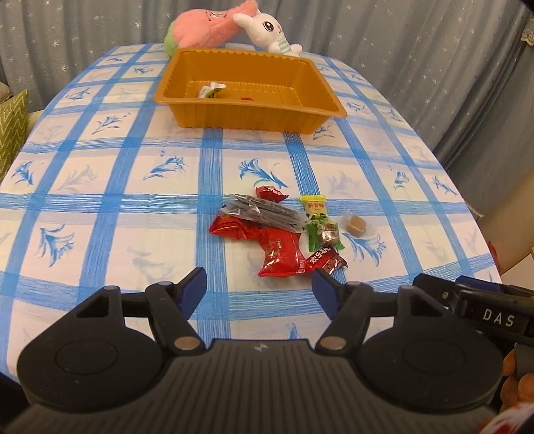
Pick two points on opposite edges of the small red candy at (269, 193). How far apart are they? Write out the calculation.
True span ≈ 3.5 cm
Opposite edges: (255, 190), (287, 197)
Apparent span = √((287 - 255)² + (197 - 190)²) = 33 px
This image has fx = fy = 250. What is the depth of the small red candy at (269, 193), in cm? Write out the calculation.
Distance = focal length × true span / apparent span = 250 × 3.5 / 33 = 26.5 cm
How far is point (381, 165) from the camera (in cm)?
37.0
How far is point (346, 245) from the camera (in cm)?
26.3
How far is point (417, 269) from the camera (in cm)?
25.6
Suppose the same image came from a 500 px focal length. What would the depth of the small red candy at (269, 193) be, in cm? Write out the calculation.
Distance = focal length × true span / apparent span = 500 × 3.5 / 33 = 53.0 cm
